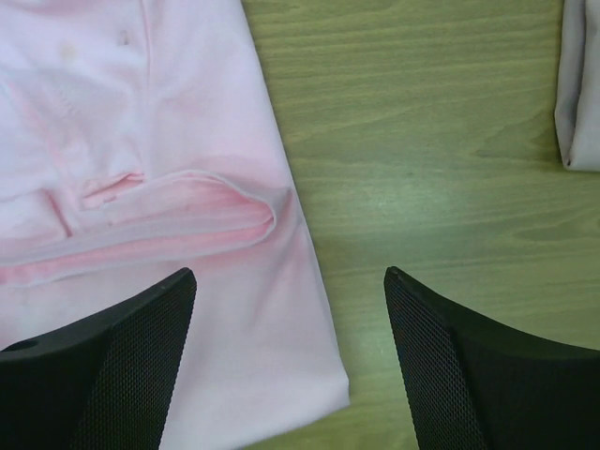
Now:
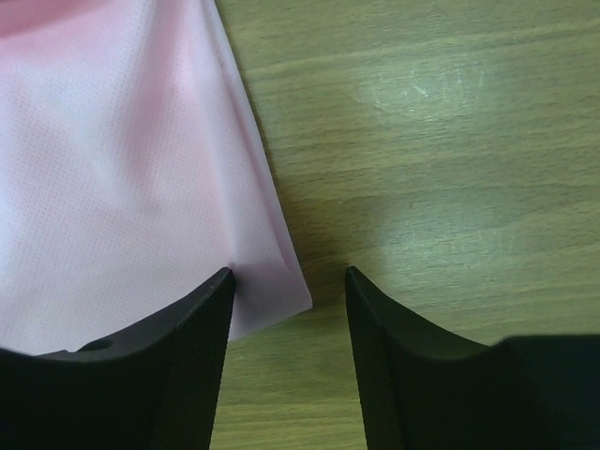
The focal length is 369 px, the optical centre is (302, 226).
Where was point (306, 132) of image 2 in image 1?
[357, 305]
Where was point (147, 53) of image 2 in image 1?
[276, 261]
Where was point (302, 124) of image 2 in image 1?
[356, 300]
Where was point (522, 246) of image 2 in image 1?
hidden
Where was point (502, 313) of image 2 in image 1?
hidden
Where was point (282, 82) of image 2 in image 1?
[346, 279]
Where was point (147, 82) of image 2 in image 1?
[274, 275]
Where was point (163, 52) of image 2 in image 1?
[285, 260]
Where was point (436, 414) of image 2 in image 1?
on the gripper
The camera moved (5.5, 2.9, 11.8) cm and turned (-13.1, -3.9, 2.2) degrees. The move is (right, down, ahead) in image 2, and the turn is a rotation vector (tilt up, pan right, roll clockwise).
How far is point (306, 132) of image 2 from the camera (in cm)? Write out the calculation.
In image 1: (357, 305)
Lens distortion: small
Without the rotation = (357, 305) rotated by (13.1, 3.9, -2.2) degrees = (383, 217)
Parallax in y = 217 − 132 = 85 px
Pixels from centre = 217 − 226 = -9 px
Depth = (focal length × move down − pixels from centre × move ahead) ÷ parallax = (369 × 2.9 − (-9) × 11.8) ÷ 85 = (1070.1 − (-106.2)) ÷ 85 = 1176.3 ÷ 85 = 13.8 cm
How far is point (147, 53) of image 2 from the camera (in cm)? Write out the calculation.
In image 1: (276, 261)
Lens distortion: small
Without the rotation = (276, 261) rotated by (13.1, 3.9, -2.2) degrees = (301, 177)
Parallax in x = 301 − 147 = 154 px
Pixels from centre = 301 − 302 = -1 px
Depth = (focal length × move right − pixels from centre × move ahead) ÷ parallax = (369 × 5.5 − (-1) × 11.8) ÷ 154 = (2029.5 − (-11.8)) ÷ 154 = 2041.3 ÷ 154 = 13.3 cm
